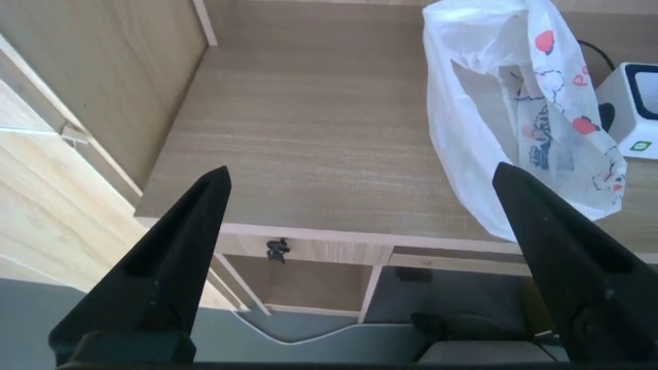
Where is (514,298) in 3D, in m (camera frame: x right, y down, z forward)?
(0.586, 0.331, 1.070)

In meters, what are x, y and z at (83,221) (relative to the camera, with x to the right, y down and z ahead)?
(-0.374, 0.043, 0.519)

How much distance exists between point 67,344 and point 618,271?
122mm

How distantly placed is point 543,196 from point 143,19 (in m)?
0.486

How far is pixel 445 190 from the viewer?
1.398ft

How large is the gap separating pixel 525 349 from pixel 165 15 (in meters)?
1.133

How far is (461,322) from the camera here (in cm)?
103.5

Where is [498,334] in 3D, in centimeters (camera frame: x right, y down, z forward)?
(50.7, 42.2, 101.6)

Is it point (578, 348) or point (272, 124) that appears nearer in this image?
point (578, 348)

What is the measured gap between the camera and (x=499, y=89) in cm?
51.6

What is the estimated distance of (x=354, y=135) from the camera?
474mm

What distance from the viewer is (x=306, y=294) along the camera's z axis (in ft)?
3.128

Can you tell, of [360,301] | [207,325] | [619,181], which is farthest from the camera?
[207,325]

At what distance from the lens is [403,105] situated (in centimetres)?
50.6

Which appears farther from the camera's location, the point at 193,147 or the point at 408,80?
the point at 408,80

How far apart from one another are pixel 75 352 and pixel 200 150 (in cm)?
42.4

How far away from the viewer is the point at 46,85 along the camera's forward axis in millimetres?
304

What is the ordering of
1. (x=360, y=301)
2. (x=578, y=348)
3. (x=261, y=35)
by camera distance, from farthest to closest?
(x=360, y=301)
(x=261, y=35)
(x=578, y=348)

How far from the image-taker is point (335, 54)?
568 millimetres

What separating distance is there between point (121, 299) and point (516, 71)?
575 millimetres

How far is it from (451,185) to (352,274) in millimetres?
624

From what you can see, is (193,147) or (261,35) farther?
(261,35)

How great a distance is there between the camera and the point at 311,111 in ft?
1.635
